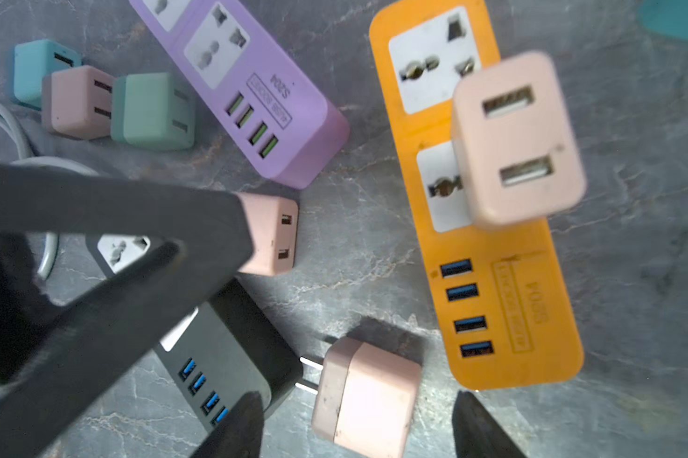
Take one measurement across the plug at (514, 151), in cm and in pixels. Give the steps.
Real size ~ 4.0 cm
Edge pixels: (491, 66), (533, 218)
Apparent size = sqrt((533 - 491)**2 + (218 - 66)**2) = 158 px
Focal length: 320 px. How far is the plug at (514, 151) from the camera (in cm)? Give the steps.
Distance from the camera = focal length * real size / apparent size = 320 * 4.0 / 158 = 8.1 cm
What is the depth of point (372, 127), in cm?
17.4
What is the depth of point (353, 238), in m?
0.18
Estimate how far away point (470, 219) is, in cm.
12.8
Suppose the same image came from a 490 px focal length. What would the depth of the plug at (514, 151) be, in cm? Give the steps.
Distance from the camera = focal length * real size / apparent size = 490 * 4.0 / 158 = 12.4 cm
